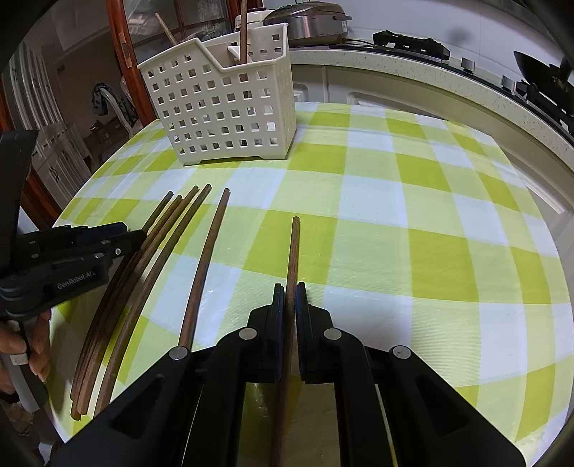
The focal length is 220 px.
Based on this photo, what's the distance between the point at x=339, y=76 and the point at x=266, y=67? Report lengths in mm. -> Approximately 383 mm
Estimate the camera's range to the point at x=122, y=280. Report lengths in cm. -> Approximately 15.1 cm
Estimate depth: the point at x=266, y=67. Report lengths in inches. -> Approximately 5.7 in
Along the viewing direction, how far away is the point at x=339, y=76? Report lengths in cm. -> Approximately 41.3 cm
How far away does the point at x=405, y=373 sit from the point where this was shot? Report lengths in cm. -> Approximately 5.4 cm
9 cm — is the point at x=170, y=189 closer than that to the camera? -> No
